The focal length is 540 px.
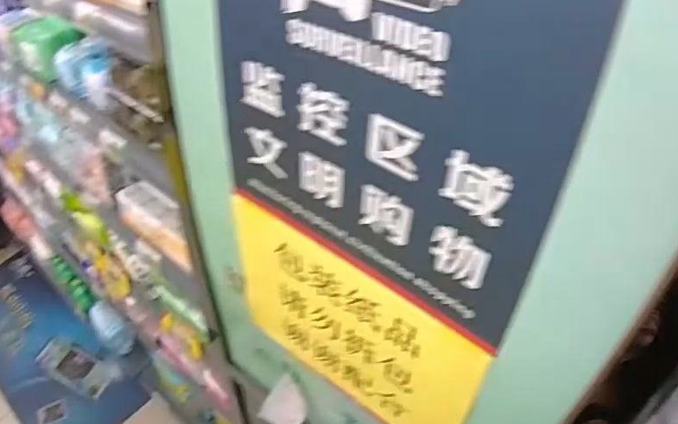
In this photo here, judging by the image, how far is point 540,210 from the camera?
298 millimetres

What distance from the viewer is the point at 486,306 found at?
367mm

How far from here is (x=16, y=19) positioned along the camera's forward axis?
100.2 cm

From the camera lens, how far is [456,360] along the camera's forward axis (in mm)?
414

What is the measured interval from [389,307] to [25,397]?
1.67m

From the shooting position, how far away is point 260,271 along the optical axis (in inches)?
21.99

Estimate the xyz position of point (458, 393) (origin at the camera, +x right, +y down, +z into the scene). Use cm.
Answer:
(10.3, 15.4, 43.3)

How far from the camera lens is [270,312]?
1.938 feet

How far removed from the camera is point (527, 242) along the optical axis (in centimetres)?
31.6

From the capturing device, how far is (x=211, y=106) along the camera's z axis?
476 millimetres

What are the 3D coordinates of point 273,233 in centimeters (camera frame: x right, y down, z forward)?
(-6.2, 2.0, 51.1)

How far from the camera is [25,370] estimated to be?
161.9cm

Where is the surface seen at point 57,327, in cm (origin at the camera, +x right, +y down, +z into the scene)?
(-107.3, 39.6, 178.6)
